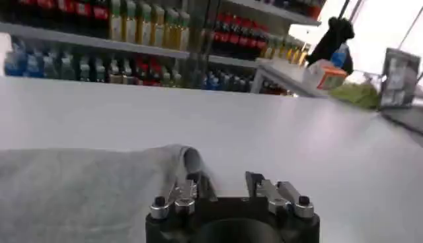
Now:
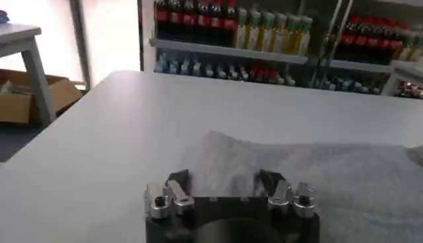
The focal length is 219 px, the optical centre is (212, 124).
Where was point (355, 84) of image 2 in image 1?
[235, 77]
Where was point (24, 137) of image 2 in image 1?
out of view
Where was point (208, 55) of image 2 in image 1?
[84, 46]
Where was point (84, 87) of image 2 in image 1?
out of view
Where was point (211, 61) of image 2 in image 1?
[89, 53]
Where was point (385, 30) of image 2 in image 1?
[252, 31]
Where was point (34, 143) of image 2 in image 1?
out of view
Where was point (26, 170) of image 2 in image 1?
out of view
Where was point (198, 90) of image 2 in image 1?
out of view
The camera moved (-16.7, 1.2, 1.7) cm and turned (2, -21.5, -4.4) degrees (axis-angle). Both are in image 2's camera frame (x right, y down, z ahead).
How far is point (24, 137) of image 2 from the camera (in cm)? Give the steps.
Same point in image 1: out of view, so can't triangulate
Depth by eye ≈ 144.1 cm
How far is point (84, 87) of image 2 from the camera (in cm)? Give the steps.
Same point in image 1: out of view, so can't triangulate
Depth by eye ≈ 193.9 cm
